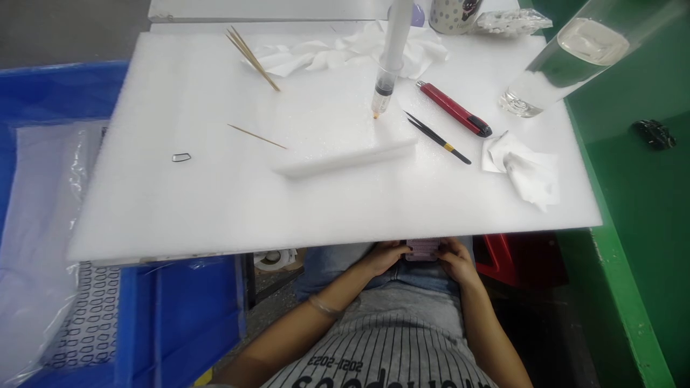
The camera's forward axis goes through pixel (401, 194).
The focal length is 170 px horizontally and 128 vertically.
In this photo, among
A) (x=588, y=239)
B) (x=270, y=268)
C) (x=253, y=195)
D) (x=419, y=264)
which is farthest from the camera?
(x=270, y=268)

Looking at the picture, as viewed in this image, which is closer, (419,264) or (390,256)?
(390,256)

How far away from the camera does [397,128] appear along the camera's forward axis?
178 millimetres

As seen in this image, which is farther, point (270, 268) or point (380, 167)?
point (270, 268)

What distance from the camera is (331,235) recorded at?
0.191m

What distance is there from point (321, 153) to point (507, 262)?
634 mm

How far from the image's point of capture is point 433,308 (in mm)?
286

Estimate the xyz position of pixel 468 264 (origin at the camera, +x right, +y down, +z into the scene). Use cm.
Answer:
(12.0, 16.7, 30.6)

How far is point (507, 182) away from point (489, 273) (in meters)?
0.574

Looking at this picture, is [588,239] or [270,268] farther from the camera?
[270,268]

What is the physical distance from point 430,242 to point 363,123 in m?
0.301

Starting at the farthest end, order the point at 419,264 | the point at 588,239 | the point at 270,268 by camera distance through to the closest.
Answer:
1. the point at 270,268
2. the point at 419,264
3. the point at 588,239

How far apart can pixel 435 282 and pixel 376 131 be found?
1.166 feet

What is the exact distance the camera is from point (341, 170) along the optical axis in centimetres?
20.5

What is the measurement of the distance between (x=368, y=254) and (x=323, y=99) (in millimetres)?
307

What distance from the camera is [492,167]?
8.46 inches

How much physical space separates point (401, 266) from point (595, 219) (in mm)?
316

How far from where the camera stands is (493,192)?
8.28 inches

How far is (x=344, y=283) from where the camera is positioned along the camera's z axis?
11.17 inches

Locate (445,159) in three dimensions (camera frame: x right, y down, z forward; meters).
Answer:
(0.056, -0.058, 0.216)

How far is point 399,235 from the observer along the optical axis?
0.636 ft

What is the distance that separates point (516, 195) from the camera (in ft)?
0.694

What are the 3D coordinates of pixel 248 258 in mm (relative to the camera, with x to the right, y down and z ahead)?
(-385, 215, 432)
